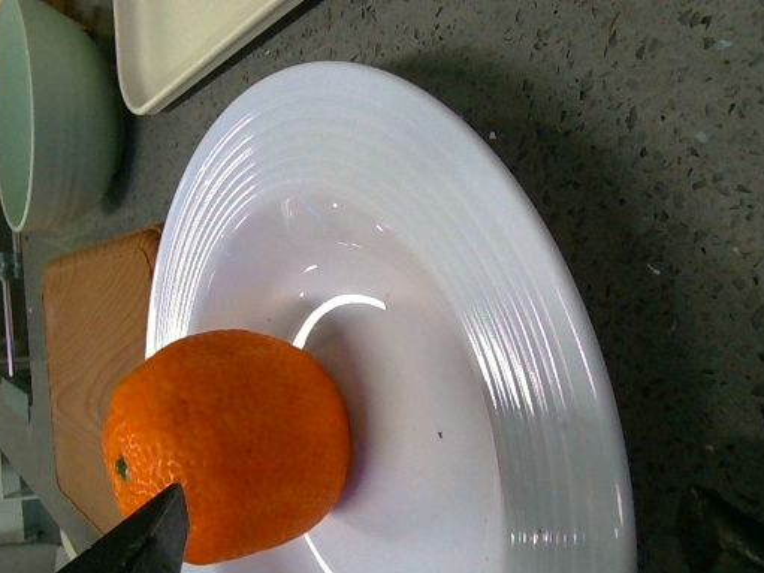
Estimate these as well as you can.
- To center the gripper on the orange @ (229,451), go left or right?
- left
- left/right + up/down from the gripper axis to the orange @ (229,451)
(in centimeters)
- left 4.6 centimeters / down 2.9 centimeters
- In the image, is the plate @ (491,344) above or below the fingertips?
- above
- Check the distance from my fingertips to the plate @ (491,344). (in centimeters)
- about 3.4 centimeters
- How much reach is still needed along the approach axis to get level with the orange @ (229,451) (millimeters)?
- about 49 millimeters
